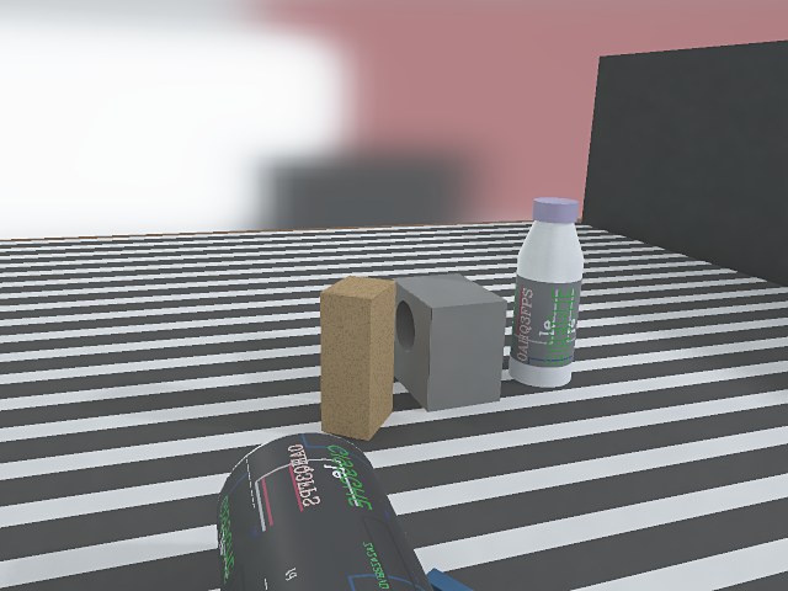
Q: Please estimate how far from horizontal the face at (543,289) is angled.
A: 90 deg
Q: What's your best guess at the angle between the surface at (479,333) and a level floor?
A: 90 deg
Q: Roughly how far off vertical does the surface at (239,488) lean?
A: 42 deg
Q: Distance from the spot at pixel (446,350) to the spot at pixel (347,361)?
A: 7.2 cm
